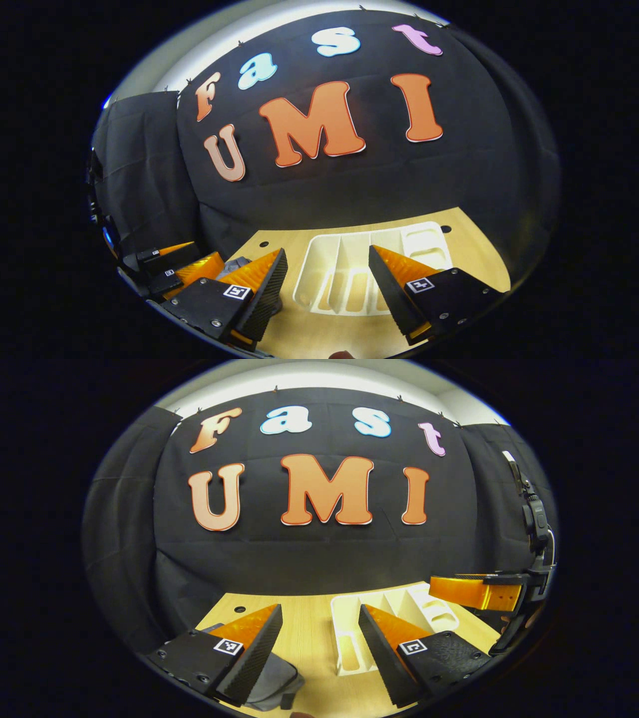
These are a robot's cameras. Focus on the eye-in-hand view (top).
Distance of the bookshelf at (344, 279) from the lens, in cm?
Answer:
40.9
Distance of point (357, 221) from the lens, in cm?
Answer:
69.6
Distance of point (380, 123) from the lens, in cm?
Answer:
48.1
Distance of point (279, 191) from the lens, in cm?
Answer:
72.1
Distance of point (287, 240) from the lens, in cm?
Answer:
75.8
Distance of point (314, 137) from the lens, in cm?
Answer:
55.9
